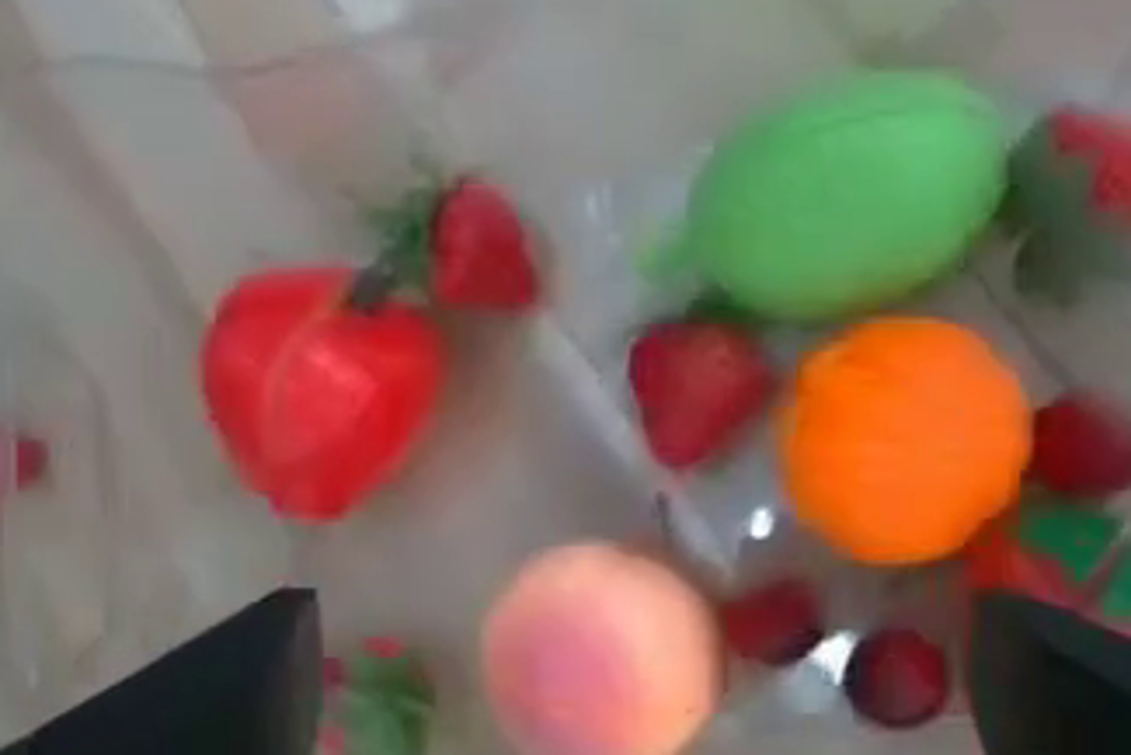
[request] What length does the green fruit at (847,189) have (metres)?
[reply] 0.071 m
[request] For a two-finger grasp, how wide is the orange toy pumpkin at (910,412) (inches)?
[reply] 2.0 in
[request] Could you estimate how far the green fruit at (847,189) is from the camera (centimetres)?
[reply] 23.1 cm
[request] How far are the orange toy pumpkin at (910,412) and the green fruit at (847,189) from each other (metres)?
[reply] 0.047 m
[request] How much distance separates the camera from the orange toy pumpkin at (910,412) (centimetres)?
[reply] 23.2 cm
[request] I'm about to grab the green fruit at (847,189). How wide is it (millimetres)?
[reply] 47 mm
